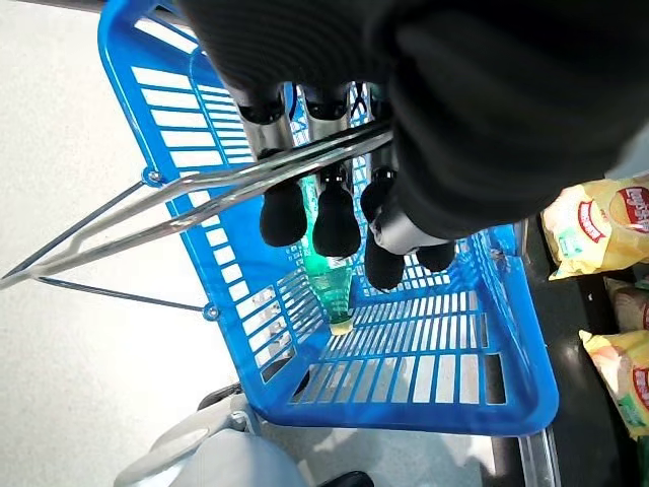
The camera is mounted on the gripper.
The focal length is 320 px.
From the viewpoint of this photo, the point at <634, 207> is 43.1 cm away.
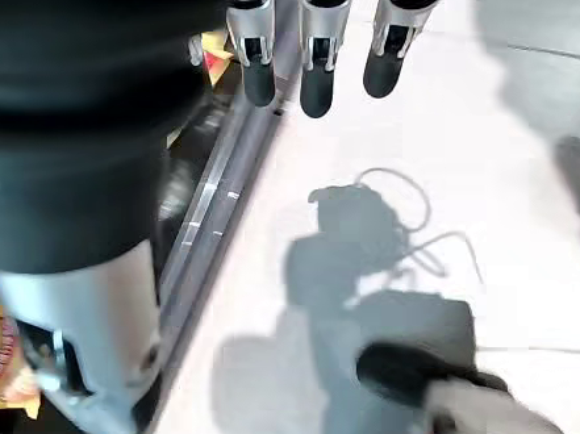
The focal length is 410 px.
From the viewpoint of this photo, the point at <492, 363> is 57.2 cm away.
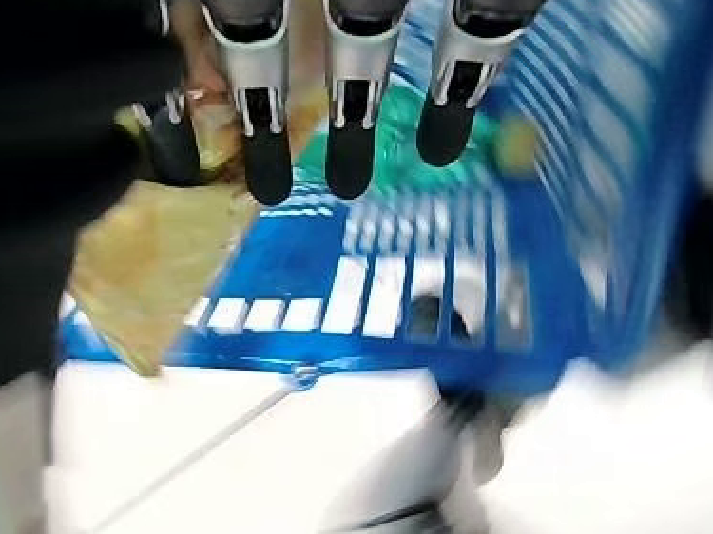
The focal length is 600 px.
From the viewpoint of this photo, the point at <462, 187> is 37.5 cm away.
